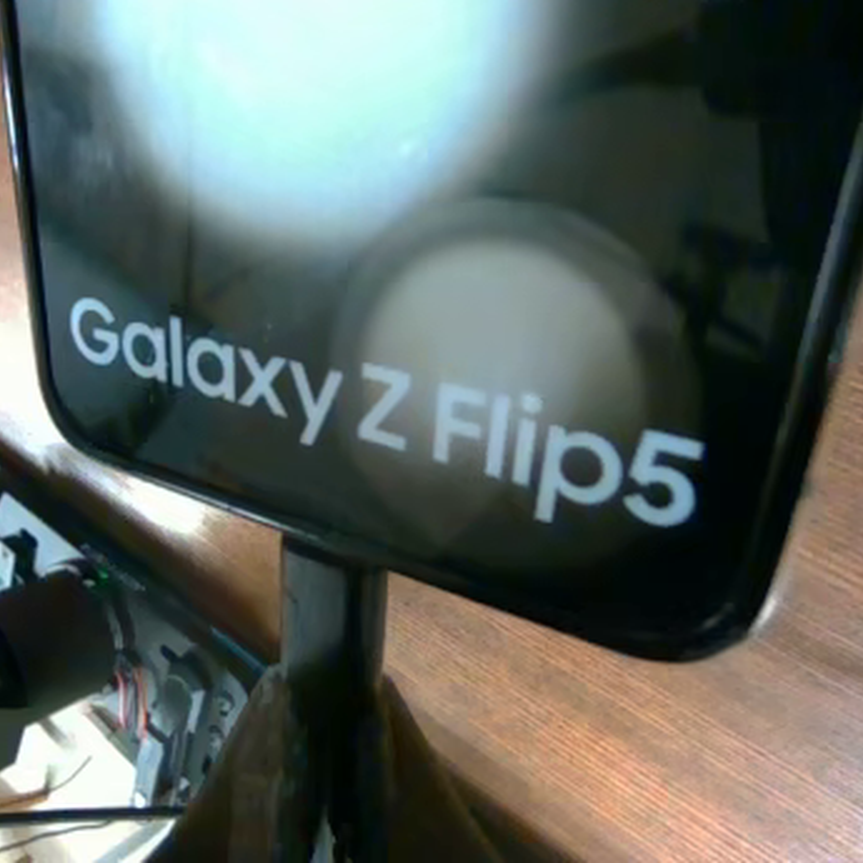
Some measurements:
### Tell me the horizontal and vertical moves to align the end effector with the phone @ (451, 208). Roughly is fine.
Slide 8 millimeters to the right and 60 millimeters up.

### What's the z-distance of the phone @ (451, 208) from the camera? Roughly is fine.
The camera is 56 millimeters from the phone @ (451, 208).

